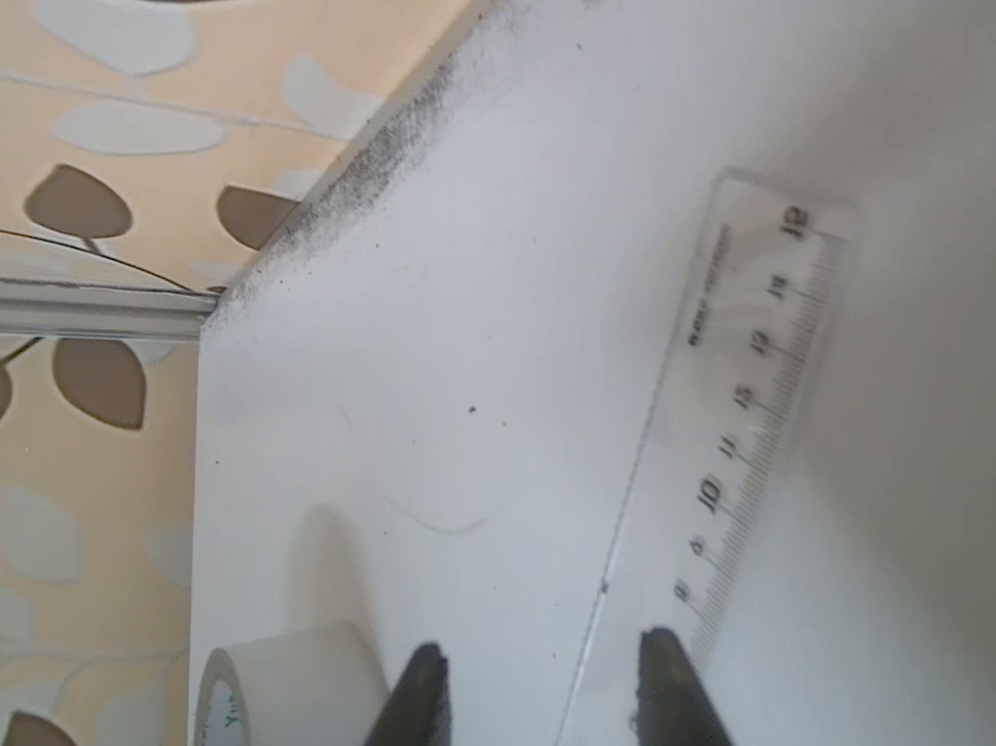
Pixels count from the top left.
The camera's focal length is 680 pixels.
Determine if the end effector, advanced 0.04 metres along its pointing direction, would still be short of the tape roll.
1) No 2) Yes
=> 2) Yes
Right or left: which way to slide the gripper toward the tape roll?
1) right 2) left
=> 2) left
Which way and how far, on each of its three axes, should the hand travel to reach the ruler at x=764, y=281?
1) right: 0.043 metres, up: 0.034 metres and forward: 0.052 metres 2) right: 0.043 metres, down: 0.034 metres and forward: 0.052 metres 3) left: 0.043 metres, up: 0.034 metres and forward: 0.052 metres 4) left: 0.043 metres, down: 0.034 metres and forward: 0.052 metres
=> 1) right: 0.043 metres, up: 0.034 metres and forward: 0.052 metres
